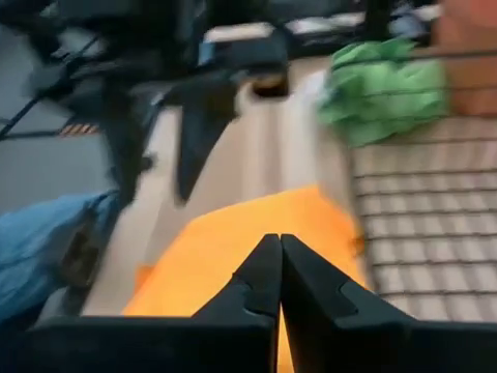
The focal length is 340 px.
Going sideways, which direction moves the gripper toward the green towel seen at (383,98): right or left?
right

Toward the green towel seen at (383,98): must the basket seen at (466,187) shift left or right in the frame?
left

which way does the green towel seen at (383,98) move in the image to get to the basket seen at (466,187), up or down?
down

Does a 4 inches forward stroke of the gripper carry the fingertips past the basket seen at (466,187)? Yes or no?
no

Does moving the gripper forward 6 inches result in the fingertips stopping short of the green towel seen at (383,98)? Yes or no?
yes

